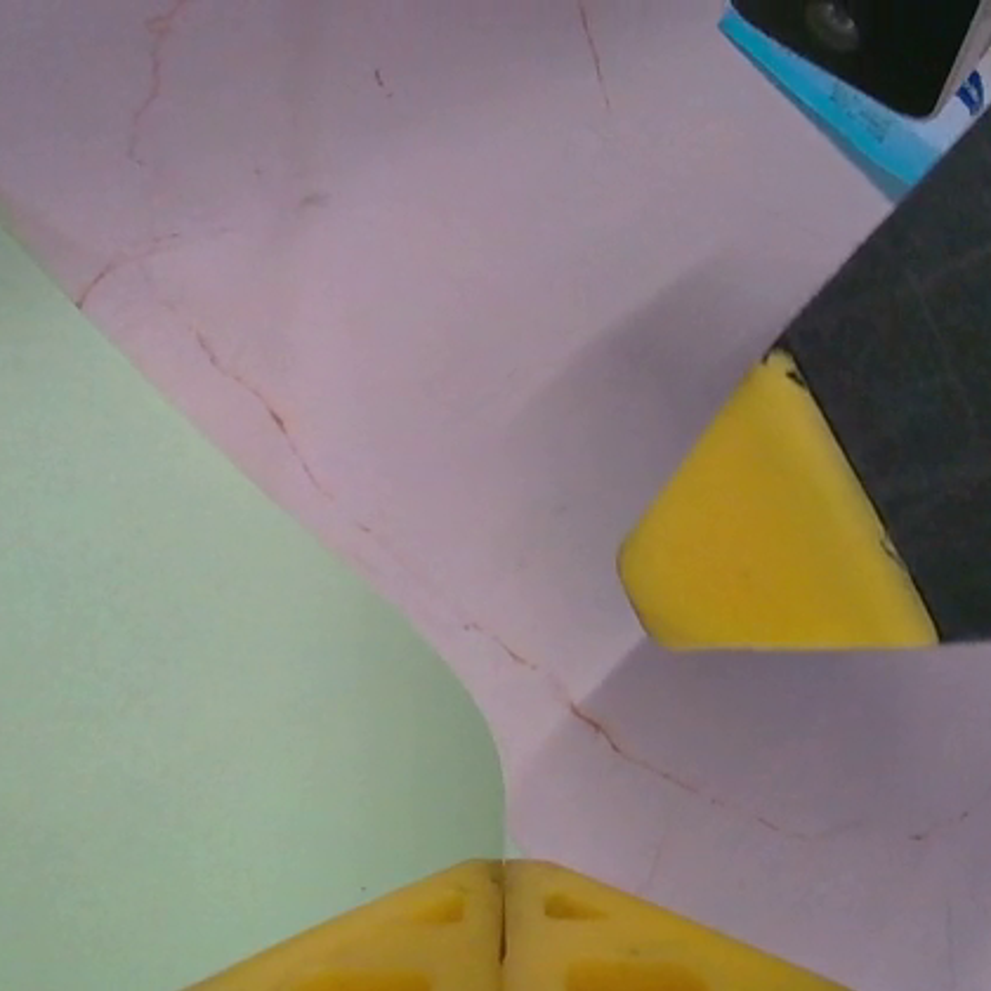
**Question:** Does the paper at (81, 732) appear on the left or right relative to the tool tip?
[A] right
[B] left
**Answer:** B

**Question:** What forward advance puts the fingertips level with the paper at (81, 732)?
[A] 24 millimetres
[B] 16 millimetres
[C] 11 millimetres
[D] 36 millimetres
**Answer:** D

